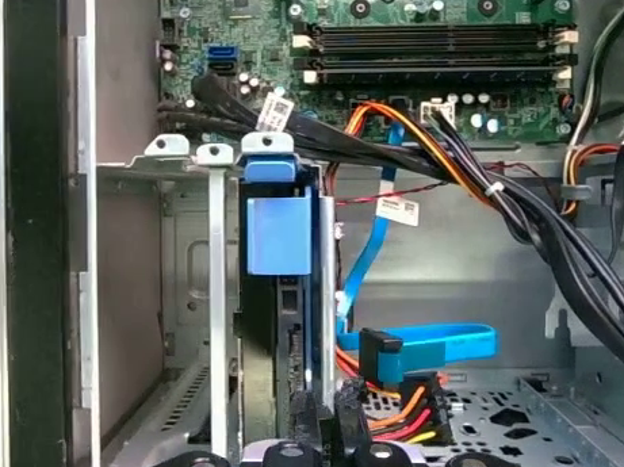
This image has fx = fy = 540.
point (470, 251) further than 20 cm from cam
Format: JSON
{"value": true}
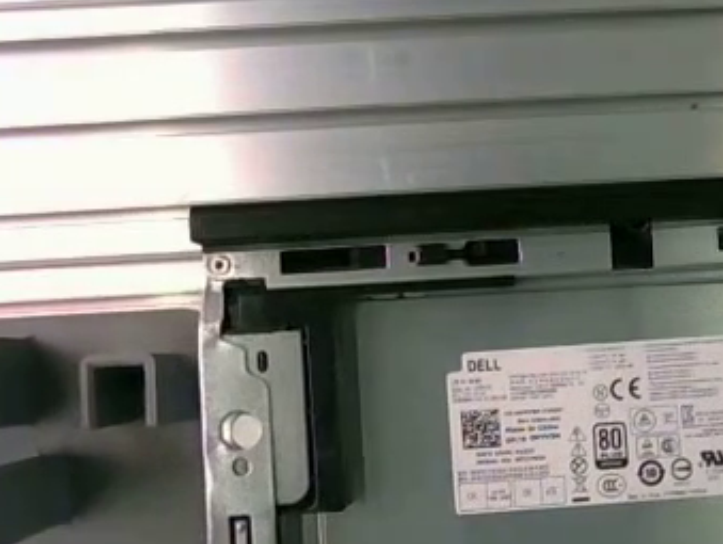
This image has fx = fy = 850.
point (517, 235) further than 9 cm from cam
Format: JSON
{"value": true}
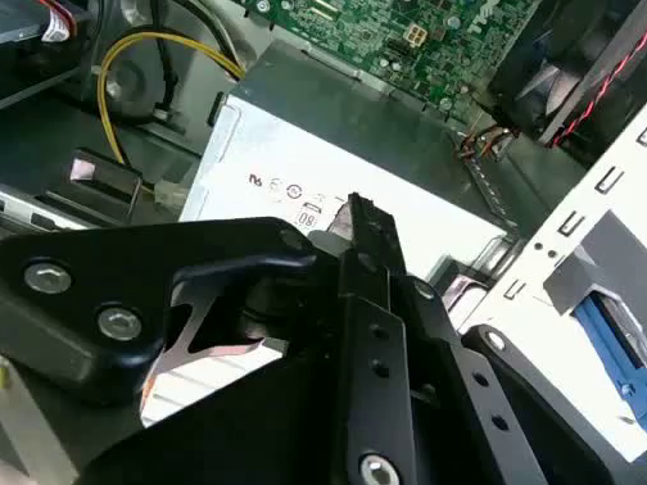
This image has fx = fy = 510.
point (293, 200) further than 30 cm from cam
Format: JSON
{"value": false}
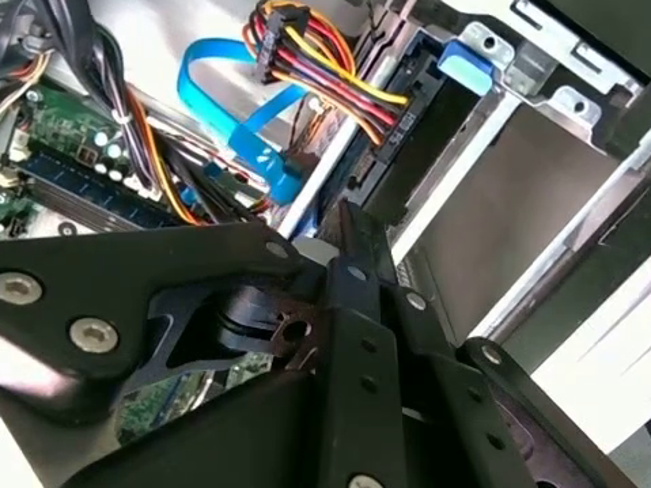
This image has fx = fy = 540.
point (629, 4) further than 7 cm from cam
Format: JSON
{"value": true}
